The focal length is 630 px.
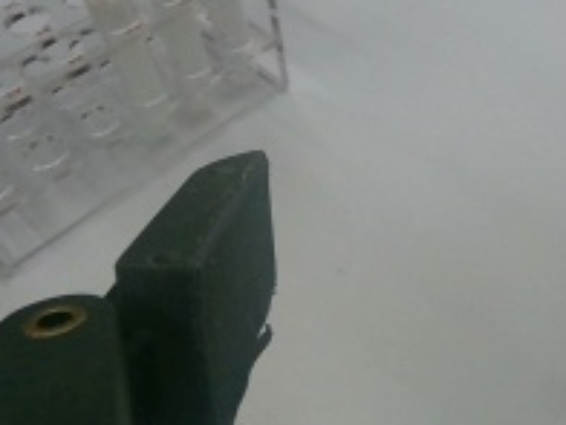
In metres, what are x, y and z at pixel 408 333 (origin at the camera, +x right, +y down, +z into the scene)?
(0.047, 0.046, 0.233)

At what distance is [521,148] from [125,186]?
0.180 meters

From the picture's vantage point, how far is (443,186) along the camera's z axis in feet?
0.895

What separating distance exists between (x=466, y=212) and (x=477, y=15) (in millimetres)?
141

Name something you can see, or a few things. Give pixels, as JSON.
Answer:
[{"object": "clear acrylic rack", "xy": [10, 146]}]

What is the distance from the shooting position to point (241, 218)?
0.090m

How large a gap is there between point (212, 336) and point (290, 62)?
0.905 feet

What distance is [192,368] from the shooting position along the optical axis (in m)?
0.077

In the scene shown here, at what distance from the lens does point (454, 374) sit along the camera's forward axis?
22.0cm

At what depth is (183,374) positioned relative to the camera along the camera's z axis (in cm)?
7.7

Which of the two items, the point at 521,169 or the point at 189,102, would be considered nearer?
the point at 521,169

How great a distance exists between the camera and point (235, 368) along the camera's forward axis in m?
0.086

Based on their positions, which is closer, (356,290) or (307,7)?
(356,290)

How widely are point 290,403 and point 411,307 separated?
5.7 cm

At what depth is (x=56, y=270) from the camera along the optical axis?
27.4 cm

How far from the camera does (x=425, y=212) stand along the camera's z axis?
266 millimetres

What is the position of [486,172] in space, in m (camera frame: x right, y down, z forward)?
(0.092, -0.018, 0.274)

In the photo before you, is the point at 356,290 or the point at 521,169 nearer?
the point at 356,290
